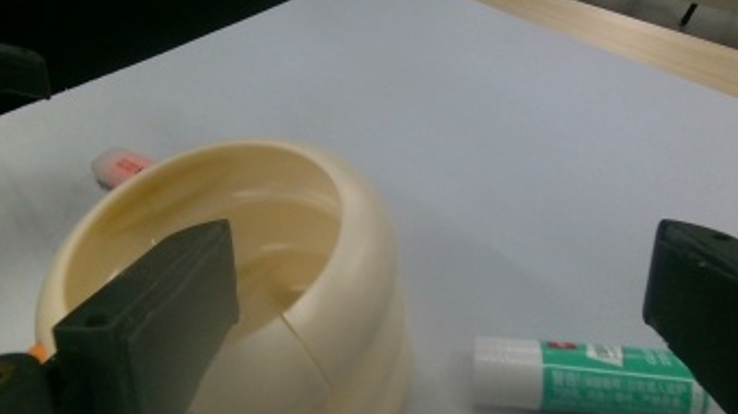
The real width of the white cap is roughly 0.024 m.
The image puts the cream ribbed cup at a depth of 0.121 m.
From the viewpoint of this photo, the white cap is 0.174 m away.
